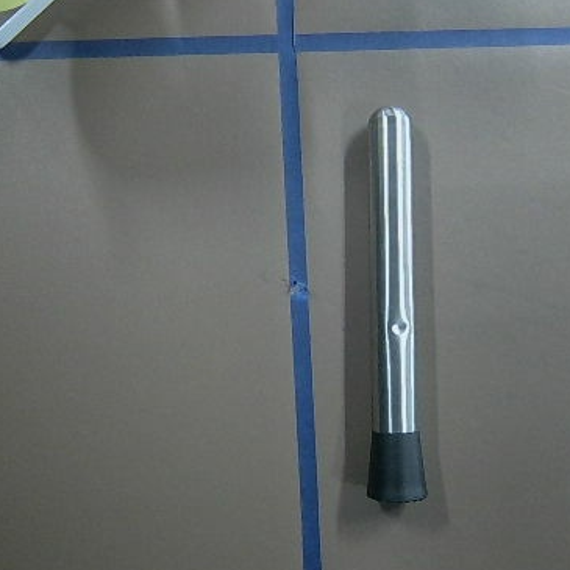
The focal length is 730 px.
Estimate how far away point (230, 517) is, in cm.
39.2
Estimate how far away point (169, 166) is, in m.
0.392
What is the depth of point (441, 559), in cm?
40.0
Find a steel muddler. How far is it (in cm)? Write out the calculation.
Position in the image: (394, 308)
Opposite edges: (397, 108), (397, 503)
Size in the image = 503 - 108 = 395 px
Physical size ≈ 20.6 cm
Distance from the camera = focal length × physical size / size in the image = 730 × 20.6 / 395 = 38.1 cm
